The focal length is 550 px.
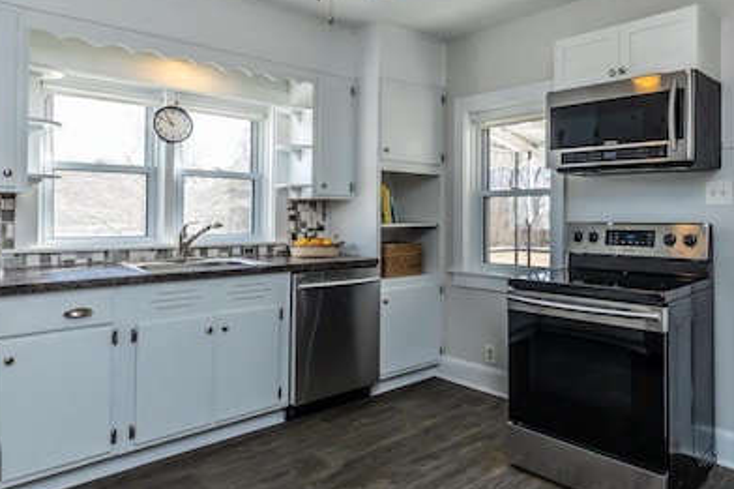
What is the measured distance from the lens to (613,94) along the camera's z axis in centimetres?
244

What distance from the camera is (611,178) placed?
288 cm

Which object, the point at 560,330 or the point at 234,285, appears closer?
the point at 560,330

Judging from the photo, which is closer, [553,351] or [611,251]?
[553,351]

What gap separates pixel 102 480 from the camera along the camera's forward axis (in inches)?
108

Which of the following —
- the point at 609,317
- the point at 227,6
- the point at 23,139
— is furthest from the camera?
the point at 227,6

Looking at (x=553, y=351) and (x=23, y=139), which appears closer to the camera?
(x=553, y=351)

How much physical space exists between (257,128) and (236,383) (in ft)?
5.80

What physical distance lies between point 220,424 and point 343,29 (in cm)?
260

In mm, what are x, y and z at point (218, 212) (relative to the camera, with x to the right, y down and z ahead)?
(-940, -212, 3781)

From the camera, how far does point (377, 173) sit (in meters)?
3.69

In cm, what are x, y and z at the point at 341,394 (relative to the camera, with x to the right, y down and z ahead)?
(-13, 94, 353)

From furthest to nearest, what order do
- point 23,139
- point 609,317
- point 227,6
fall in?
point 227,6 > point 23,139 > point 609,317

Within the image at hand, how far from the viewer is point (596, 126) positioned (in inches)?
98.8

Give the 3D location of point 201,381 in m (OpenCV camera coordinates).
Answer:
(-0.82, 0.70, 2.99)

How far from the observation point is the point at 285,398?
10.8 feet

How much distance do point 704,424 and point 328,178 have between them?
2.59m

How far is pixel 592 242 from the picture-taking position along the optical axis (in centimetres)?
290

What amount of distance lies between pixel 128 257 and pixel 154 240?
0.19 m

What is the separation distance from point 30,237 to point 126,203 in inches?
20.2

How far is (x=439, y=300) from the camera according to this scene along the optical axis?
3.99 m

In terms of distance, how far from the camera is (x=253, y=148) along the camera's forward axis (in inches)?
155

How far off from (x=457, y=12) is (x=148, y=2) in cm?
173
